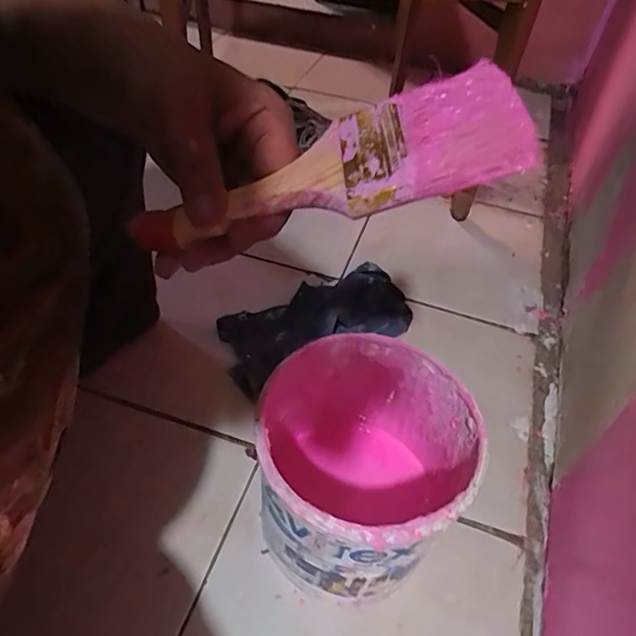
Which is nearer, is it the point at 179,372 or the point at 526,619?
the point at 526,619

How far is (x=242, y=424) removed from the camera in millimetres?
584

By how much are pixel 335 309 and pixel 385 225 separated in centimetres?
17.7

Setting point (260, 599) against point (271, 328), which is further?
point (271, 328)

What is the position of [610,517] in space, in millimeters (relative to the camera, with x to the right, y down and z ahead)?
(286, 195, 496)

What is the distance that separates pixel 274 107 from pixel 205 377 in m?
0.435

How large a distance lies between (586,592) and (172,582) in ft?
1.323

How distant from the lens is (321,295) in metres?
0.700

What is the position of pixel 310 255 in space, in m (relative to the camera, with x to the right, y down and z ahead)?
(-0.013, -0.101, 0.823)

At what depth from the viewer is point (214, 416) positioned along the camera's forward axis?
59.4 cm

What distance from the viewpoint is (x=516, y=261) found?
2.646 ft

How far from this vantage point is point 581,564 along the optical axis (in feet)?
1.669

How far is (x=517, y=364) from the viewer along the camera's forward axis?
2.201 ft

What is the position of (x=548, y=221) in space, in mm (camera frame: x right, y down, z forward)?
(400, -168, 880)

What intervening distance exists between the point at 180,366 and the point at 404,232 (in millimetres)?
382

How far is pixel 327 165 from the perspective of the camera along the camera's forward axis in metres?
0.216

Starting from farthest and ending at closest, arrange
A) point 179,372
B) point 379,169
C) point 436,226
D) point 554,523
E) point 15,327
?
point 436,226 > point 179,372 > point 554,523 > point 15,327 > point 379,169

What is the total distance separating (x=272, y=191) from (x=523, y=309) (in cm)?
61.0

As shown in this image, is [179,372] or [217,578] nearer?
[217,578]

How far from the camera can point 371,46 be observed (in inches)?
45.76

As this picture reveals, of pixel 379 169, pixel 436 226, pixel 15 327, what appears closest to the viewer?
pixel 379 169

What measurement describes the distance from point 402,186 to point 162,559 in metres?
0.452

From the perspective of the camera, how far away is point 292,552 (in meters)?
0.426
